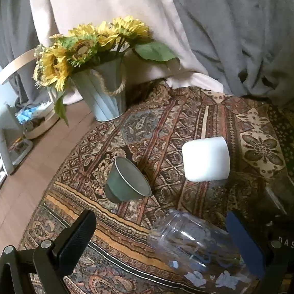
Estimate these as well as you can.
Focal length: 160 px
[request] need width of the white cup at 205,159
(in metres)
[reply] 0.066 m.
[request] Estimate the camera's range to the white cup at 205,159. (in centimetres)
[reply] 21.3 cm.
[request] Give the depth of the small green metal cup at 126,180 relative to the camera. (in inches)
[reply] 7.8 in.
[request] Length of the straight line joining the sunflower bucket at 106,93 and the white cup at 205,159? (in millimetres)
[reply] 270 mm.
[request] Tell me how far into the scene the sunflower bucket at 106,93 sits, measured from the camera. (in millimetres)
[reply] 325 mm.
